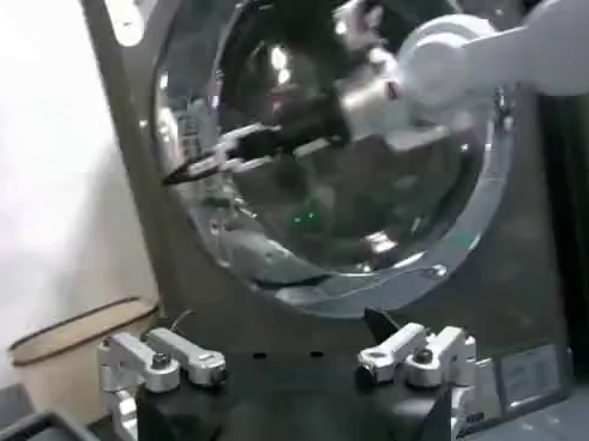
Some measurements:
The 3D distance between the spot at (521, 375) and the spot at (49, 272) comes to 139.2 cm.
The distance between the camera and the spot at (521, 375) comes out to 71.9 cm.
The camera is separated from the spot at (558, 394) by 73.9 cm.
The camera sees the spot at (49, 272) at a depth of 131.6 cm.
The Euclidean distance from the spot at (534, 200) to the spot at (487, 414) measures 38.4 cm.
Measured from the camera, the closer of the spot at (534, 200) and the spot at (209, 185) is the spot at (209, 185).
The spot at (487, 414) is at a depth of 70.8 cm.
The z-distance from the camera to the spot at (380, 56) is 37.8 cm.
